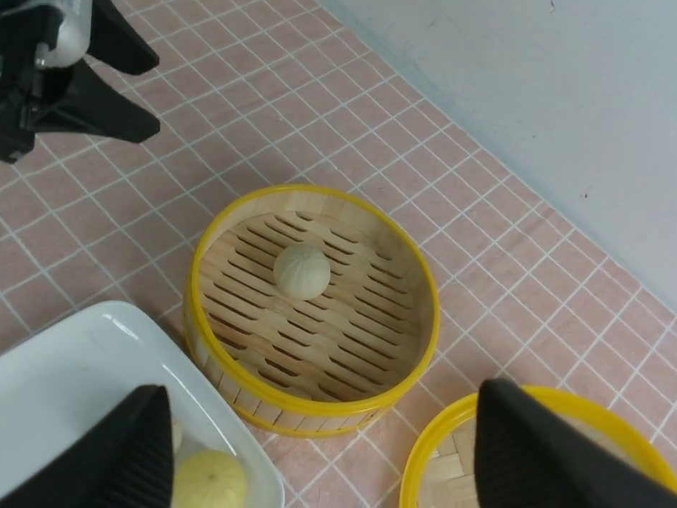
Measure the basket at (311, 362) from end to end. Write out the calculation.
Physical size: about 22.7 cm
Edge pixels: (225, 209), (391, 405)
Size in the image = sqrt((391 - 225)^2 + (405 - 209)^2) = 257 px
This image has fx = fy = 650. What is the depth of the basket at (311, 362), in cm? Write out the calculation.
Distance from the camera = focal length * physical size / size in the image = 650 * 22.7 / 257 = 57.4 cm
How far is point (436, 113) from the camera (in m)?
0.83
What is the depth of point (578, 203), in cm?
74.1
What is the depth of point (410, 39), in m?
0.80
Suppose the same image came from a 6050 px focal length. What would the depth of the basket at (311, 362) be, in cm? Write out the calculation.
Distance from the camera = focal length * physical size / size in the image = 6050 * 22.7 / 257 = 534.4 cm
